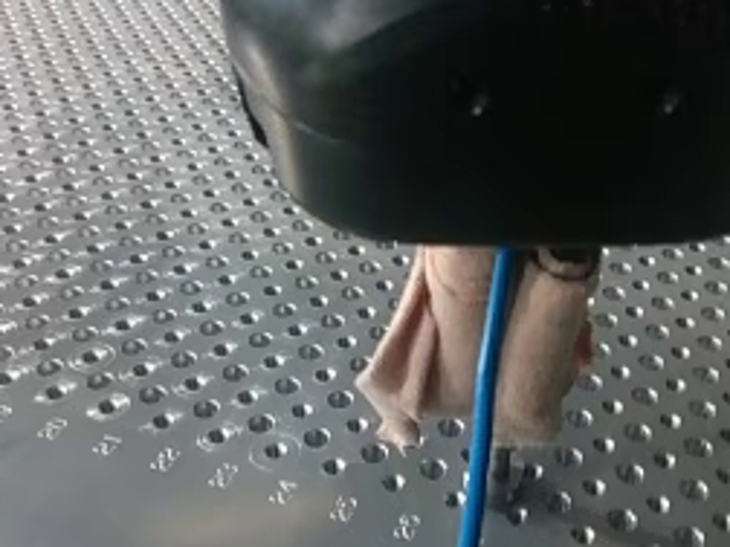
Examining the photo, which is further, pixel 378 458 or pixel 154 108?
pixel 154 108

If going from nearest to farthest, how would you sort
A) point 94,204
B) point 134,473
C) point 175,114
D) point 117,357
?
point 134,473, point 117,357, point 94,204, point 175,114

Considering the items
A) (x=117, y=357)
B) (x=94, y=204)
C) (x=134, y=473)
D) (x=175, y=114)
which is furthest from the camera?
(x=175, y=114)

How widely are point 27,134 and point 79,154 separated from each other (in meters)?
0.037

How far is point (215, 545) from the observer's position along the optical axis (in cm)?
25.3

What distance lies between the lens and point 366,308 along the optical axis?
35.0 cm

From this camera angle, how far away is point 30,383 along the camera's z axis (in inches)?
12.28

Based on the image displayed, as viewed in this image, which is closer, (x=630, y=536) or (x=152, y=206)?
(x=630, y=536)

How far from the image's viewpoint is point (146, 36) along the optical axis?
1.959 ft

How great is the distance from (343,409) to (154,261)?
0.120m

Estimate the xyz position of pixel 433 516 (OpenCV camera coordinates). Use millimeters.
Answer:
(20, 74, 261)

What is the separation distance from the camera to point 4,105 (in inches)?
19.68

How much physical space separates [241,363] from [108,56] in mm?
315

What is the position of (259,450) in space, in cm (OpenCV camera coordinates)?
(-3.4, 5.7, 28.5)

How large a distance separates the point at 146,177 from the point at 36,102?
0.112 metres

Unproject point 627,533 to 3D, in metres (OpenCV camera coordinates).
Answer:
(0.078, 0.078, 0.255)

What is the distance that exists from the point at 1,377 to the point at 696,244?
0.948 feet

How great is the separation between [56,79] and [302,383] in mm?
307

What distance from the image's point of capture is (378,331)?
0.339 meters

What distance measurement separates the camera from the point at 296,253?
38.2 cm

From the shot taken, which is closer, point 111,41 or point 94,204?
point 94,204

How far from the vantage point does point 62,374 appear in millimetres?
316

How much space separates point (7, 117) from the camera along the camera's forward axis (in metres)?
0.489
